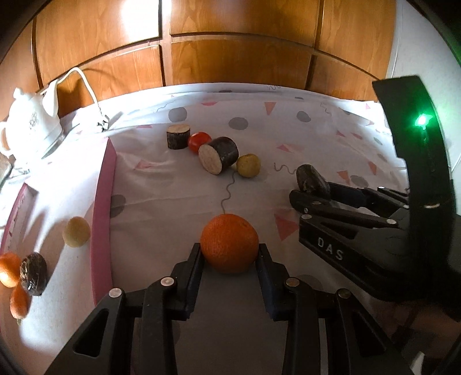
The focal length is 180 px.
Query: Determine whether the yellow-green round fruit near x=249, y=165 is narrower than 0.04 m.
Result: yep
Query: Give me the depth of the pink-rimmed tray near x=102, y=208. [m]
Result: 0.122 m
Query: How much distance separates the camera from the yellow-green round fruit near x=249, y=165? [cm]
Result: 17.6 cm
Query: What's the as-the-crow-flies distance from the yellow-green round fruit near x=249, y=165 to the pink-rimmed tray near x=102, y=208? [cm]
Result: 14.4 cm
